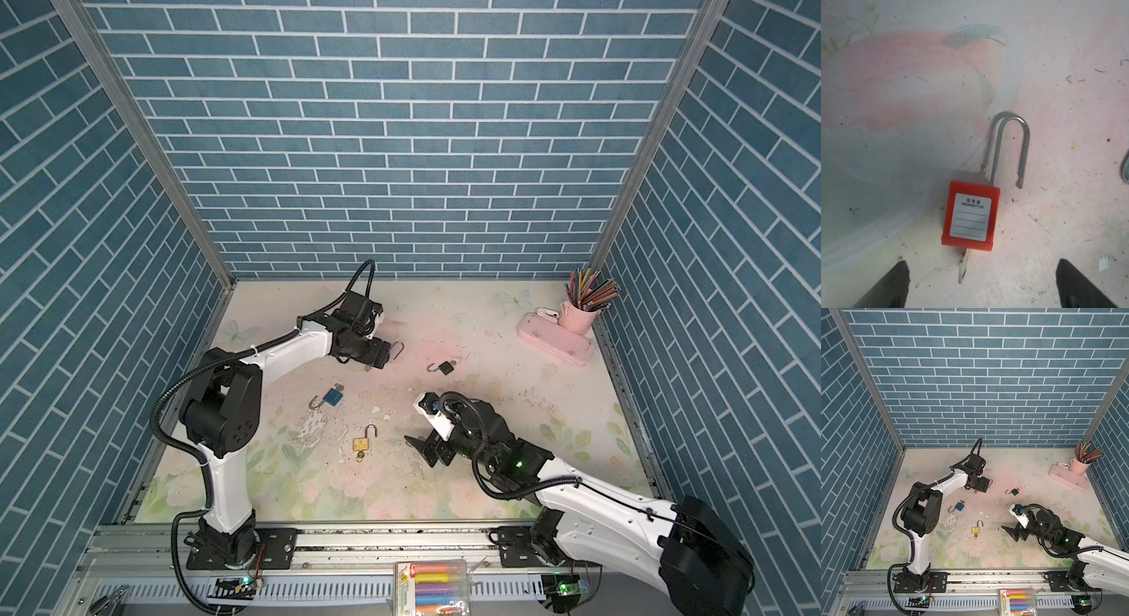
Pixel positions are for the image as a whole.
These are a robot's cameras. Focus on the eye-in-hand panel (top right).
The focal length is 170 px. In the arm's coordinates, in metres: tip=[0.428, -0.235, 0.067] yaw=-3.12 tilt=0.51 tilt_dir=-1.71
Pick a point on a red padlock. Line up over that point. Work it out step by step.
Red padlock: at (970, 215)
Spot straight below the gripper: (975, 242)
Offset right in the picture ~ -0.004 m
Offset up in the picture ~ 0.019 m
Picture right, in the arm's axes = (cos(yaw), sin(yaw)) = (cos(-3.12), sin(-3.12)) = (-1.000, -0.022)
Picture up, in the arm's axes = (-sin(yaw), cos(yaw)) = (0.022, -1.000)
Move = offset right * picture right + offset up * picture up = -0.004 * (-1.000, -0.022) + 0.019 * (0.022, -1.000) = (0.004, -0.019) m
Goal = tip + move = (0.428, -0.235) + (0.004, -0.019) = (0.432, -0.254) m
Length of the move = sqrt(0.004**2 + (-0.019)**2) = 0.019 m
Already lined up (within 0.02 m)? 0.019 < 0.02, so yes
